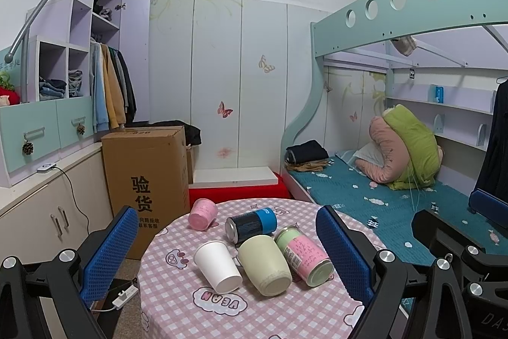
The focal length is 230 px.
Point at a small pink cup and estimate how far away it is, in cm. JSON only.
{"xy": [203, 214], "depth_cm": 56.2}
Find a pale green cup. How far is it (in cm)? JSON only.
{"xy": [265, 270], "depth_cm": 34.4}
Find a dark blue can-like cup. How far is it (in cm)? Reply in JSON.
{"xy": [250, 224], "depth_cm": 50.4}
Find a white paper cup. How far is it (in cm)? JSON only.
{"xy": [217, 265], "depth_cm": 37.0}
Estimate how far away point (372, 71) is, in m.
1.902
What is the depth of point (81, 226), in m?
0.892
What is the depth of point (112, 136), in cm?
117.7
